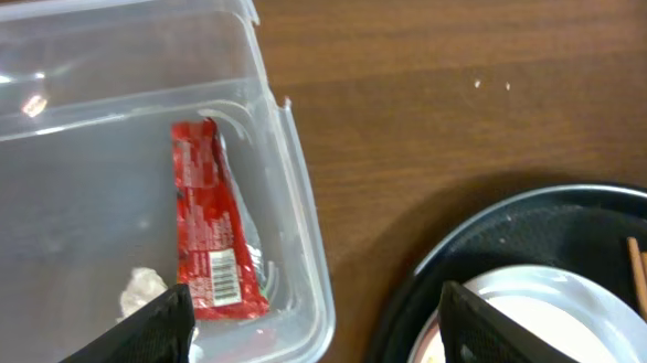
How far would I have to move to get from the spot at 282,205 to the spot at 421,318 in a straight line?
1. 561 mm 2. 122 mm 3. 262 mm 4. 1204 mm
2
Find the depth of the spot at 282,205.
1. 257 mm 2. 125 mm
1
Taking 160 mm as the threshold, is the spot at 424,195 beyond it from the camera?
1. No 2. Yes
2
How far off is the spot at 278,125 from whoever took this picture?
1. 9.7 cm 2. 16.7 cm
2
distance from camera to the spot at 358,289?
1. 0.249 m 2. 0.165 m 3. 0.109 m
1
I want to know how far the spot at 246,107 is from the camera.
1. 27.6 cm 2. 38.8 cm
1
